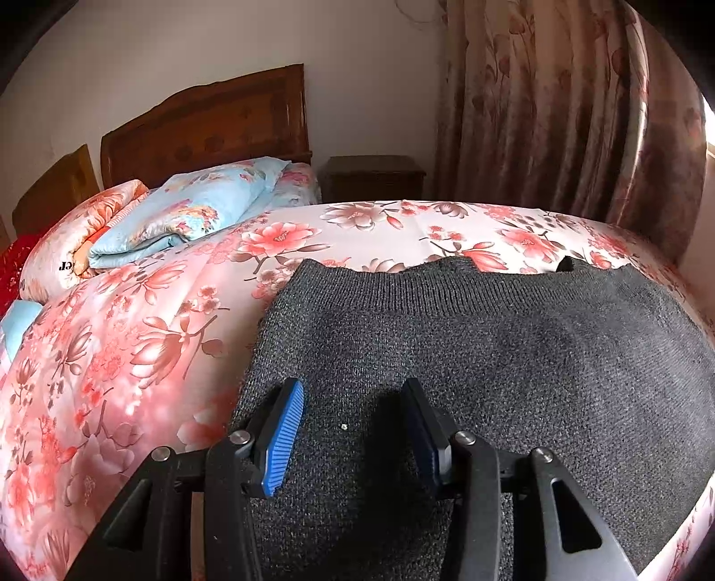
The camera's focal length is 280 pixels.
> Along the viewing direction, how far away is the floral bedspread @ x=133, y=349?
16.2 centimeters
> How far is the dark nightstand from me, looking through this camera?
119.4 centimeters
> What's the depth of the surface at x=340, y=116 in this frame?
124.2 centimeters
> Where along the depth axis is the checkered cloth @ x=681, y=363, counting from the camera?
can't see any checkered cloth
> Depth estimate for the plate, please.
not found
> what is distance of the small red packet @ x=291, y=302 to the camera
not in frame
> Give a pixel on a wooden headboard, and its distance along the optical axis in cm.
x=209, y=130, 111.9 centimeters
> For this image, is the dark grey knitted garment @ x=491, y=357 less than 20 centimeters away from the camera?
yep
> I need to know if the surface at x=551, y=414 is closer than 20 centimeters to the camera.
yep
